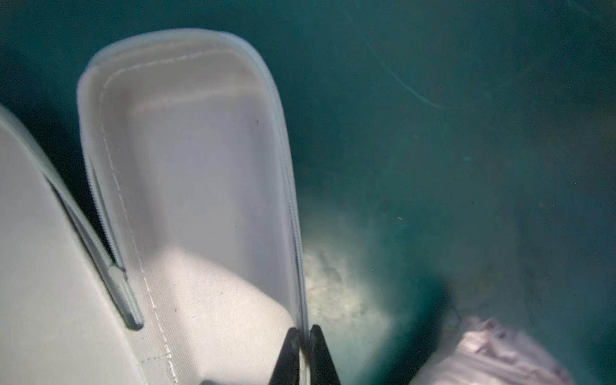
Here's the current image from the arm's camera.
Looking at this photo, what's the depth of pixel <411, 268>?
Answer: 13.9 centimetres.
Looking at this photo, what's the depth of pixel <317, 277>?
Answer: 13.0 centimetres.
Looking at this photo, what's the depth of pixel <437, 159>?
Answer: 12.2 centimetres.
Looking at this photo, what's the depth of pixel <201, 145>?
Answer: 9.6 centimetres.
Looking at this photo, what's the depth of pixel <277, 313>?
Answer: 12.3 centimetres.
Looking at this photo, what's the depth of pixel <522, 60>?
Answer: 11.4 centimetres.
